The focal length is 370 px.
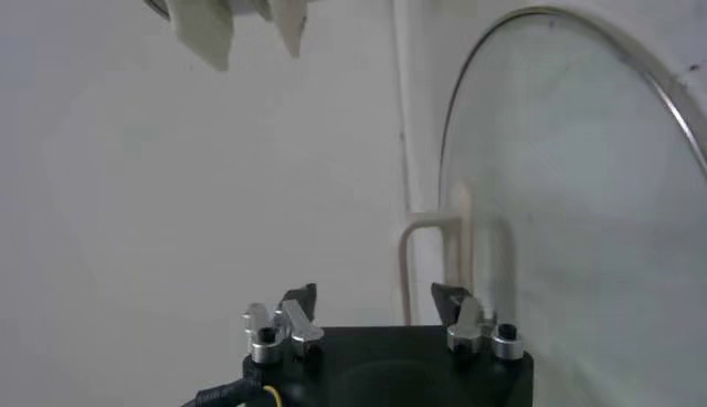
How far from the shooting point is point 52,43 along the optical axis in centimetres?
54.8

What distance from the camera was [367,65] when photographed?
0.565m

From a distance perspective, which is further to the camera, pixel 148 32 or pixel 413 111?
pixel 148 32

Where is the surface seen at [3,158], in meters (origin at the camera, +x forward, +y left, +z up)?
(0.558, 0.539, 0.078)

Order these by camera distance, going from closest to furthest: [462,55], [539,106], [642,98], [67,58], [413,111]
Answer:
[642,98] < [539,106] < [462,55] < [413,111] < [67,58]

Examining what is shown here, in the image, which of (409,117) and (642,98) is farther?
(409,117)

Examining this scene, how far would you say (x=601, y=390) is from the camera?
0.162 meters

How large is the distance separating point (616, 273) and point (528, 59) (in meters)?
0.115

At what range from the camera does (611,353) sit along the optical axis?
153 millimetres

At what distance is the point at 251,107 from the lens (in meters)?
0.565

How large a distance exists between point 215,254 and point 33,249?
285 millimetres

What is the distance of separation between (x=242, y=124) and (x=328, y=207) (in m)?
0.186

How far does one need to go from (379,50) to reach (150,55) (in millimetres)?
351

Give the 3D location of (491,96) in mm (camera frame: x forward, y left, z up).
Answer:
(236, -89, 73)

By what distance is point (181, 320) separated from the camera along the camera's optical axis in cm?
58.1

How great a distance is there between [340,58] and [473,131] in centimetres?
35.9

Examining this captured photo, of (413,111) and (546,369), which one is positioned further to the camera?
(413,111)

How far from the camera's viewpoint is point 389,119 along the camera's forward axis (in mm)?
571

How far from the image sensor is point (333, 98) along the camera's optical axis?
1.861 feet

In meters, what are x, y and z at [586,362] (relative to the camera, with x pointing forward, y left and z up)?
(0.170, -0.109, -0.072)

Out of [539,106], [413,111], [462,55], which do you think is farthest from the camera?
[413,111]

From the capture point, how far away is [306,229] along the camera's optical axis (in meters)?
0.579

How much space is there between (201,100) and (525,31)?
1.639 feet
